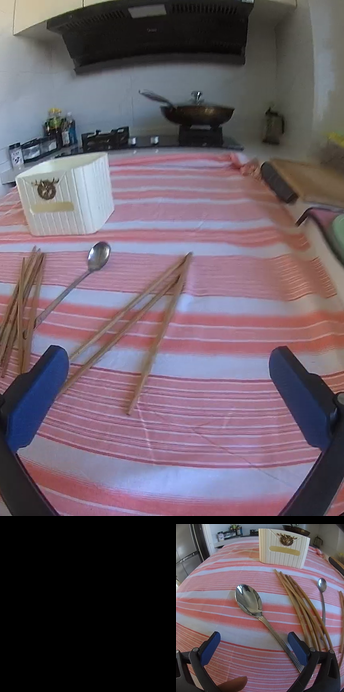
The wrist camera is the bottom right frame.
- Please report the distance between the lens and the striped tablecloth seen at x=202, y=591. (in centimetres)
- 17 cm from the camera.
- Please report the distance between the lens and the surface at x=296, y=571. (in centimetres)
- 22 cm from the camera.
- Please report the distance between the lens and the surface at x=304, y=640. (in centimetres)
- 11 cm from the camera.
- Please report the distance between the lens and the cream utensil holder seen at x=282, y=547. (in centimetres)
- 18 cm from the camera.
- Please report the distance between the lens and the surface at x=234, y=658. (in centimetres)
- 9 cm from the camera.
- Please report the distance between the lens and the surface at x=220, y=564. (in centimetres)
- 24 cm from the camera.
